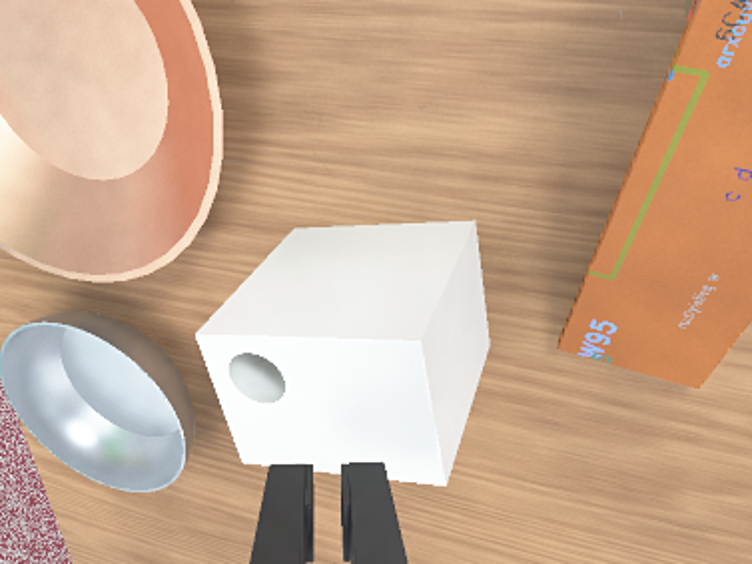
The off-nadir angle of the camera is 35 degrees.
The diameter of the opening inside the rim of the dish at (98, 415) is 0.09 m.
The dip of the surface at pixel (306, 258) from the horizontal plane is 90 degrees.
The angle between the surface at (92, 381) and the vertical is 90 degrees.
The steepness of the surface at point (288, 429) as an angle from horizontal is 0 degrees.
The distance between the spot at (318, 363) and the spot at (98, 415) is 0.19 m.
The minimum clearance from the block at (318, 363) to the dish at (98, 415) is 0.06 m.
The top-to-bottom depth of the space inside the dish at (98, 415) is 0.02 m.
